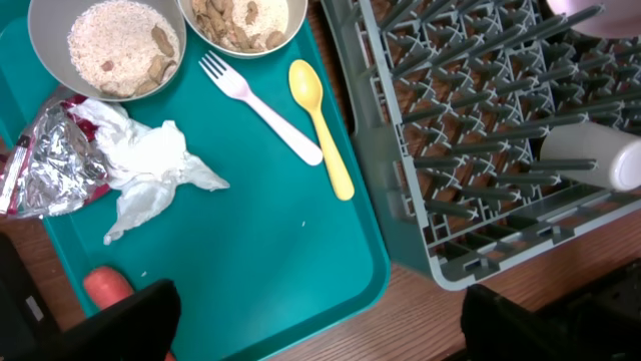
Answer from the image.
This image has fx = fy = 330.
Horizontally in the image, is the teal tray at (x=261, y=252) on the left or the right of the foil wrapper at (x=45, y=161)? right
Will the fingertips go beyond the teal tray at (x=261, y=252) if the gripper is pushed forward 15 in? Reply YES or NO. YES
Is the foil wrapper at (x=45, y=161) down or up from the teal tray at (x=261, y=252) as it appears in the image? up
